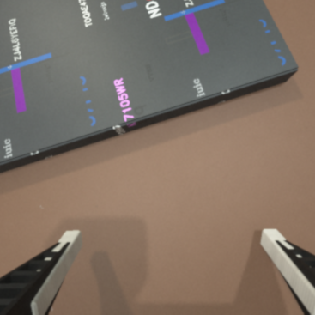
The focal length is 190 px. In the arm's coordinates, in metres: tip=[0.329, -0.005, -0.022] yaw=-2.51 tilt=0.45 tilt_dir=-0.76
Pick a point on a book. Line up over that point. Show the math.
Book: pixel (93, 64)
Spot straight below the gripper: (173, 233)
Offset right in the picture ≈ -0.041 m
Offset up in the picture ≈ 0.087 m
Picture right, in the arm's axes = (cos(yaw), sin(yaw)) = (cos(-2.51), sin(-2.51)) = (-0.807, -0.590)
Picture up, in the arm's axes = (-sin(yaw), cos(yaw)) = (0.590, -0.807)
Move = offset right · picture right + offset up · picture up = -0.041 · (-0.807, -0.590) + 0.087 · (0.590, -0.807) = (0.084, -0.046) m
New position = tip + move = (0.329, -0.005) + (0.084, -0.046) = (0.413, -0.051) m
Distance to move = √(0.084² + (-0.046)²) = 0.096 m
Already lined up (within 0.02 m)? 0.096 ≥ 0.02, so no
